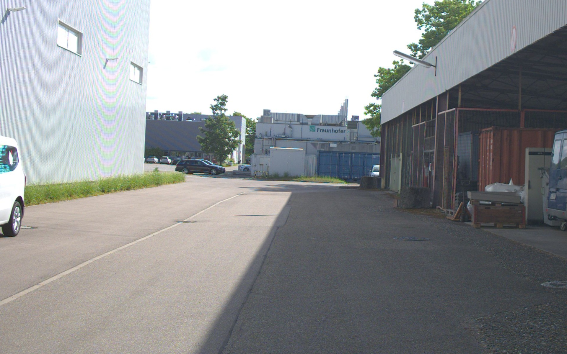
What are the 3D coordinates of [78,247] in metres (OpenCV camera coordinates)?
(-3.42, 1.24, 17.00)

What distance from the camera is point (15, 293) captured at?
37.6 feet

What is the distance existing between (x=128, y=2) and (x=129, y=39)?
1.92 m

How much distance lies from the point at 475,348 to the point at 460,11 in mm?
60980

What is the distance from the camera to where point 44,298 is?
11110 millimetres

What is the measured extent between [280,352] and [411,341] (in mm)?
1258

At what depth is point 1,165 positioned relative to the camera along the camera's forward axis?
55.6 ft

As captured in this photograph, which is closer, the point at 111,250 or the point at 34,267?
the point at 34,267

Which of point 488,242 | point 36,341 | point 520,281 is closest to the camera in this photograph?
point 36,341

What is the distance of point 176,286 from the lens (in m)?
12.3

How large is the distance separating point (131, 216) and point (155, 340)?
17484 mm

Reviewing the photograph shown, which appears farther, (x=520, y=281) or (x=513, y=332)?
(x=520, y=281)

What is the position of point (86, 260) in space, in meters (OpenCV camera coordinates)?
(-2.92, 1.29, 15.10)

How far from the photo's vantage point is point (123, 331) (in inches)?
357

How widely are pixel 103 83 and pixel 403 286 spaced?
3569 centimetres

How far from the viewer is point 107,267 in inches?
559

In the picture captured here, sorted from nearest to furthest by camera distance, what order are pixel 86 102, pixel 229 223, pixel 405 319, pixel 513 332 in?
pixel 513 332 < pixel 405 319 < pixel 229 223 < pixel 86 102

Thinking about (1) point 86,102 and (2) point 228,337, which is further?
(1) point 86,102

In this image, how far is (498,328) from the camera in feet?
31.5

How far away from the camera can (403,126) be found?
55.9m

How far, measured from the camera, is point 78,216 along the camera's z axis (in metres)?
24.6

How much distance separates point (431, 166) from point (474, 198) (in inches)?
463

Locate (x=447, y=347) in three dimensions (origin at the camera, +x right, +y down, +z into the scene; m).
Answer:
(1.39, 1.45, 8.46)
